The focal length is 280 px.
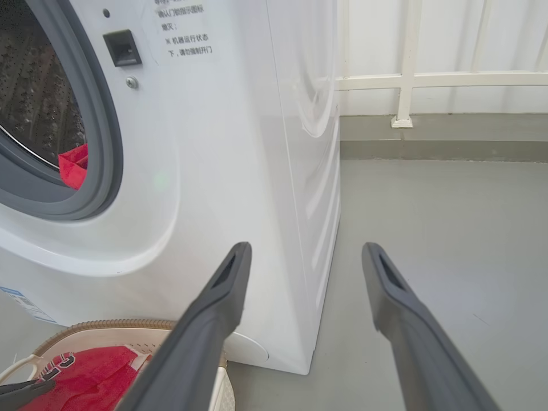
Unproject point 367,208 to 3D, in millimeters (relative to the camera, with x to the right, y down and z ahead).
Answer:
(271, 9, 794)

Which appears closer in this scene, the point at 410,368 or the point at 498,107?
the point at 410,368

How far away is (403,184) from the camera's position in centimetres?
86.7

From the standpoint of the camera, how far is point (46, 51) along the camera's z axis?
23.77 inches

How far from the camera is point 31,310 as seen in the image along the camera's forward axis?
1.895 feet

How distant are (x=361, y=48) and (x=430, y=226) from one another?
72.1cm

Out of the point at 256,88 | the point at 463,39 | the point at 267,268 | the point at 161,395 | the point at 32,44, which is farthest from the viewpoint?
the point at 463,39

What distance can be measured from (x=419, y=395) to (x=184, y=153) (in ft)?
0.712

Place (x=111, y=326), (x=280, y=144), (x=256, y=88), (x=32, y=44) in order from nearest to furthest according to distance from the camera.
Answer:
(x=256, y=88)
(x=280, y=144)
(x=111, y=326)
(x=32, y=44)

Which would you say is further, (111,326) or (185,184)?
(111,326)

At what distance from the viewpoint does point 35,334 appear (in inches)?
24.34

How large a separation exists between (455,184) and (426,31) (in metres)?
0.546

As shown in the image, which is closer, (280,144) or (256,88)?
(256,88)

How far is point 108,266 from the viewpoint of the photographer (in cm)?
38.7

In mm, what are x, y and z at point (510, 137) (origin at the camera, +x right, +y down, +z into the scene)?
(775, -227, 861)

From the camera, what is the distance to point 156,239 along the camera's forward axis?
32.9 cm

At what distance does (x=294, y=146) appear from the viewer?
272mm

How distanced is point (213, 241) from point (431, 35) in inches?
42.89

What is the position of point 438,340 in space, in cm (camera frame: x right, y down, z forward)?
(4.0, 3.3, 6.3)

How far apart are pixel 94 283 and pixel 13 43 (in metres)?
0.484

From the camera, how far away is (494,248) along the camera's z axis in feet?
1.951

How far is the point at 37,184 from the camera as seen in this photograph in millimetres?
405

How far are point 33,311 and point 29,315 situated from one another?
12.1 centimetres
